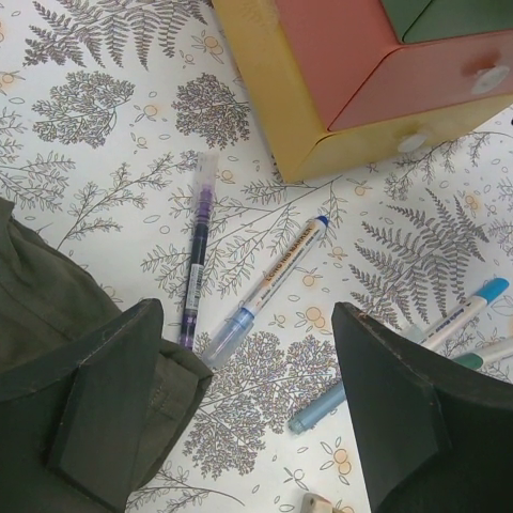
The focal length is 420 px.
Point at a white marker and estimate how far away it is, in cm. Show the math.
Pixel: (231, 336)
Endpoints: (208, 365), (322, 216)
Apparent size = sqrt((322 - 208)^2 + (365 - 216)^2) = 188 px
Real size ≈ 13.2 cm
Depth = focal length * real size / apparent size = 420 * 13.2 / 188 = 29.5 cm
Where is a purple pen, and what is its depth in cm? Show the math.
Pixel: (207, 160)
Endpoints: (184, 347), (208, 153)
Apparent size = sqrt((208 - 184)^2 + (347 - 153)^2) = 195 px
Real size ≈ 13.7 cm
Depth = focal length * real size / apparent size = 420 * 13.7 / 195 = 29.5 cm
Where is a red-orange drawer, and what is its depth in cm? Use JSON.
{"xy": [363, 77], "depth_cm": 19.6}
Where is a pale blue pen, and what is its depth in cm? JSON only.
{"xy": [464, 312], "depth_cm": 32.0}
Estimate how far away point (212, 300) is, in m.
0.28
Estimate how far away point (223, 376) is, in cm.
27.1
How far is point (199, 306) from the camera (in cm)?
27.8
